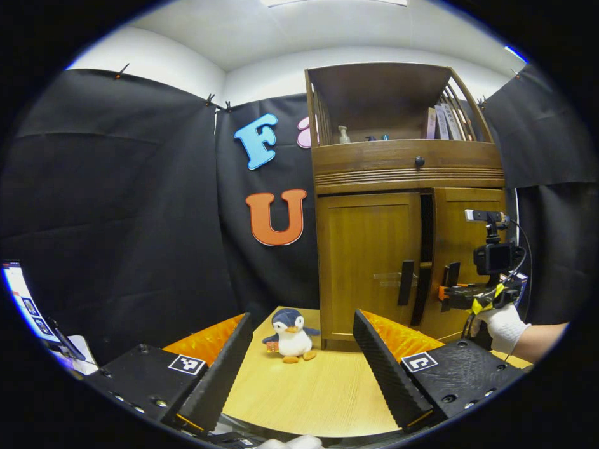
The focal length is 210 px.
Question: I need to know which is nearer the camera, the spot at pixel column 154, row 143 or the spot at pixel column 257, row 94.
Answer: the spot at pixel column 154, row 143

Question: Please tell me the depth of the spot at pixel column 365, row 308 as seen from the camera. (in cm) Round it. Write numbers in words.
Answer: fifty centimetres

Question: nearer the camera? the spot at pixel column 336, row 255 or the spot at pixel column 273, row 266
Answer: the spot at pixel column 336, row 255

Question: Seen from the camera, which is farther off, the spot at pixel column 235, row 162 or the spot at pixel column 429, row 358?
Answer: the spot at pixel column 235, row 162

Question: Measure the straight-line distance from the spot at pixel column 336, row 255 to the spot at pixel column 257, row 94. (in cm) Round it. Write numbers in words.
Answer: one hundred seventeen centimetres

